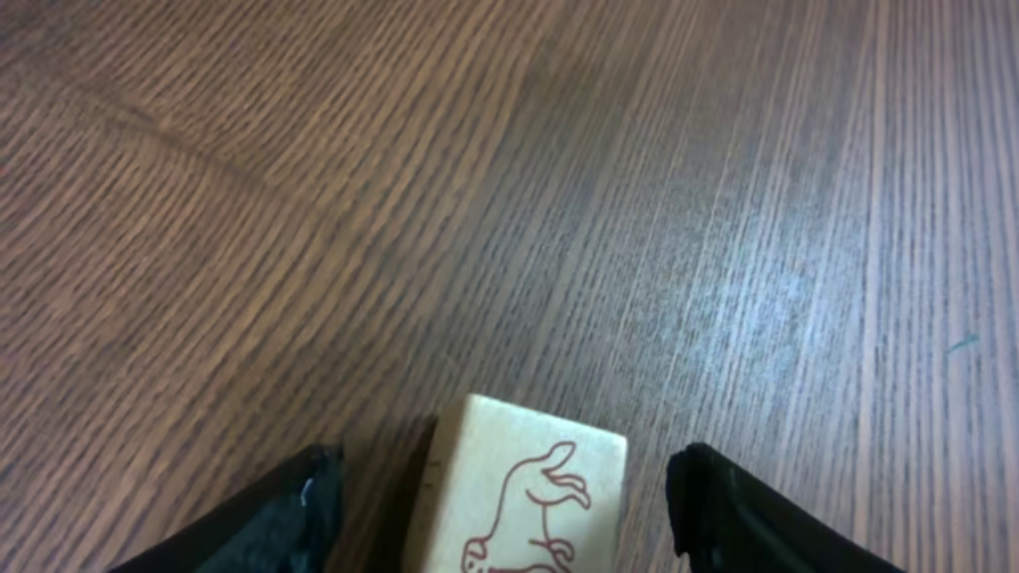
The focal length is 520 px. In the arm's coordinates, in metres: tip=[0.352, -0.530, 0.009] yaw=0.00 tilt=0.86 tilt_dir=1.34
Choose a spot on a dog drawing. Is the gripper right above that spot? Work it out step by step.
Dog drawing: at (538, 487)
Going straight down, the gripper lands at: (505, 469)
Gap right in the image ≈ 0.001 m
Gap up in the image ≈ -0.003 m
Image right, in the arm's axes = (cos(yaw), sin(yaw)) = (cos(0.00), sin(0.00)) = (1.000, 0.000)
Image up, in the arm's axes = (-sin(yaw), cos(yaw)) = (0.000, 1.000)
Move = gap right × image right + gap up × image up = 0.001 × (1.000, 0.000) + (-0.003) × (0.000, 1.000) = (0.001, -0.003) m
New position = tip + move = (0.352, -0.530) + (0.001, -0.003) = (0.353, -0.533) m
Length of the move = √(0.001² + (-0.003)²) = 0.003 m
Lined up (within 0.02 m)? 0.003 < 0.02, so yes
